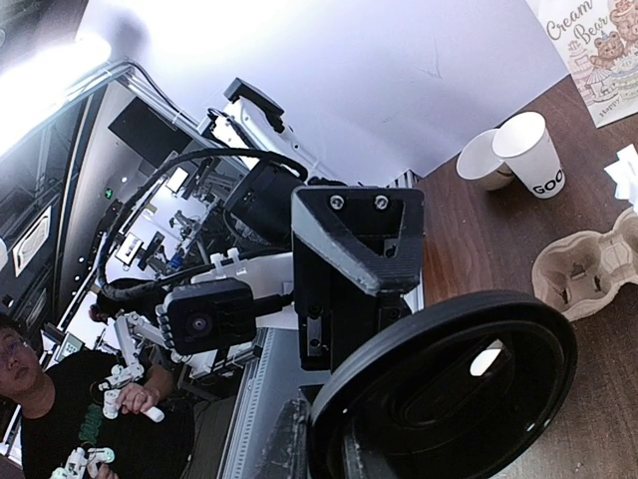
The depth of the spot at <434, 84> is 0.649 metres.
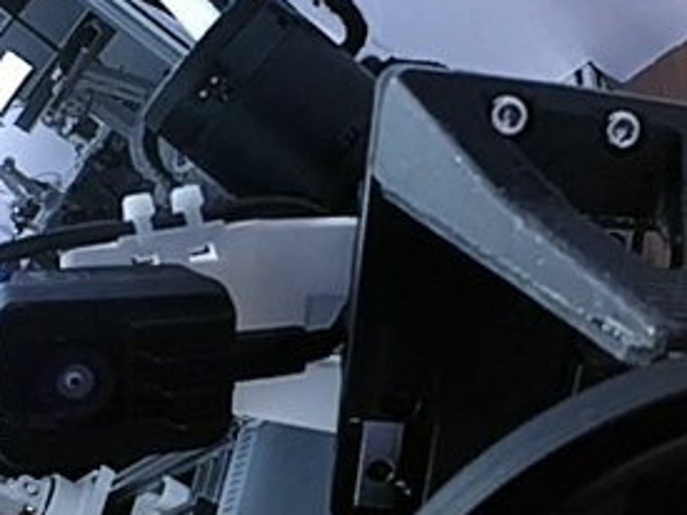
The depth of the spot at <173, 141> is 0.238 metres.
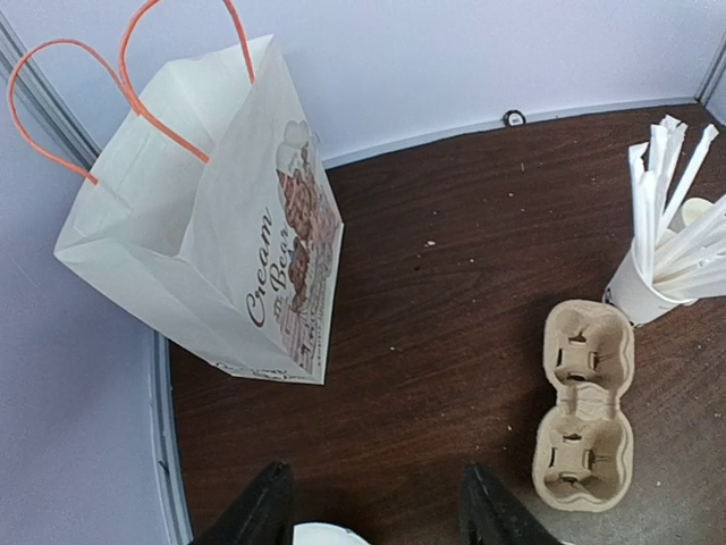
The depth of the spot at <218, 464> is 0.368 metres.
